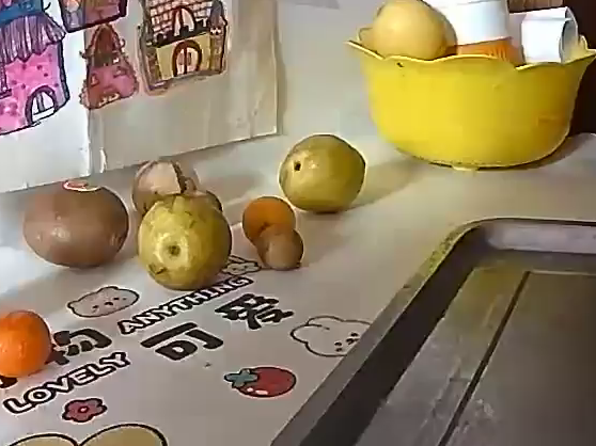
Okay, so there's the metal tray near 548,364. Is the pale fruit near 323,172 farther from the camera than that, or closer?
Answer:
farther
In the wrist camera image, does the pale fruit near 323,172 need to be moved right or left to be at the metal tray near 548,364?
Answer:
right
Going by the image alone, is the small orange near 19,339 on the right or the left of the pale fruit near 323,172?
Answer:
left
quick one: in the image, would the metal tray near 548,364 go down or up to get to the pale fruit near 323,172?
Answer:
up
Using the small orange near 19,339 as the origin, is the pale fruit near 323,172 up or down along the image's vertical axis?
Answer:
up
Would the gripper, opening to 3.3cm, be too small for the pale fruit near 323,172? Write 1 for yes and 0 for no.
Answer:
1
compared to the pale fruit near 323,172, is the small orange near 19,339 closer to or farther from the camera?
Answer:
closer
